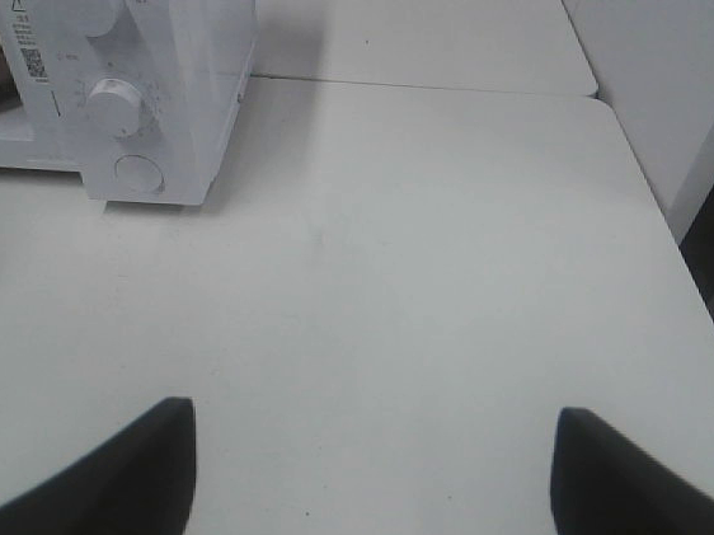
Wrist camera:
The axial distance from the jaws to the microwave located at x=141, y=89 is 35.9cm.
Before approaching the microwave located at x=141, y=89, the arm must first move 15.7cm to the left and 3.9cm up.
